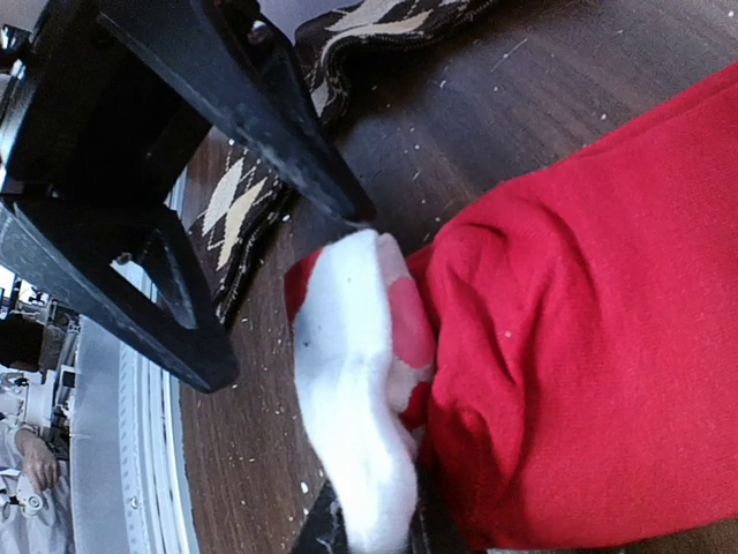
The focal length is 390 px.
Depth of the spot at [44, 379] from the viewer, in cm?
About 66.7 cm.
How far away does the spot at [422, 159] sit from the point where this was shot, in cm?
About 12.8 cm.
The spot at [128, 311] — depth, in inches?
About 3.1 in.
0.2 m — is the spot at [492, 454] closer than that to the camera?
Yes.
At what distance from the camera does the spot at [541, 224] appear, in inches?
About 3.0 in.
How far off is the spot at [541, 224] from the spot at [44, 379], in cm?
About 103.1 cm.
